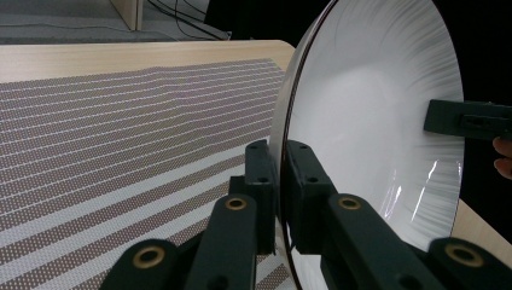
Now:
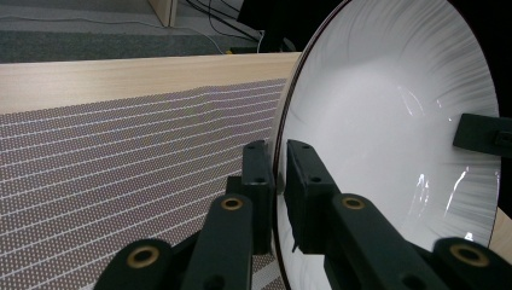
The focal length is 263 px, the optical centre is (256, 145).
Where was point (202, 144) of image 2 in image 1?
[150, 113]
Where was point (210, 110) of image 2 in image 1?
[160, 87]
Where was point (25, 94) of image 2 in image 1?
out of view
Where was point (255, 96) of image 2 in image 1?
[203, 76]
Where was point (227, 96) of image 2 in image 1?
[176, 75]
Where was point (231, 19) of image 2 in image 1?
[198, 22]
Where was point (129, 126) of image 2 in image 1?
[82, 99]
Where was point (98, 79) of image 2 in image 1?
[52, 60]
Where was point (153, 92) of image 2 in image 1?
[106, 72]
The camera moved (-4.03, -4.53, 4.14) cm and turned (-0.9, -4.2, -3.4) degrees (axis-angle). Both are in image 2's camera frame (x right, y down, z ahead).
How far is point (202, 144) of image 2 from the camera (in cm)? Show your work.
In image 1: (150, 113)
Lens distortion: small
Corrected for the turn = (150, 113) rotated by (0.9, 4.2, 3.4) degrees = (174, 104)
Parallax in y = 104 - 144 = -40 px
Pixels from centre = 104 - 145 = -41 px
Depth = (focal length × move down - pixels from centre × move ahead) / parallax = (263 × (-4.53) - (-41) × 4.14) / (-40) = (-1191.39 - (-169.74)) / (-40) = -1021.65 / (-40) = 25.5 cm
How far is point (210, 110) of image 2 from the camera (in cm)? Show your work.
In image 1: (160, 87)
Lens distortion: small
Corrected for the turn = (160, 87) rotated by (0.9, 4.2, 3.4) degrees = (185, 79)
Parallax in y = 79 - 110 = -31 px
Pixels from centre = 79 - 145 = -66 px
Depth = (focal length × move down - pixels from centre × move ahead) / parallax = (263 × (-4.53) - (-66) × 4.14) / (-31) = (-1191.39 - (-273.24)) / (-31) = -918.15 / (-31) = 29.6 cm
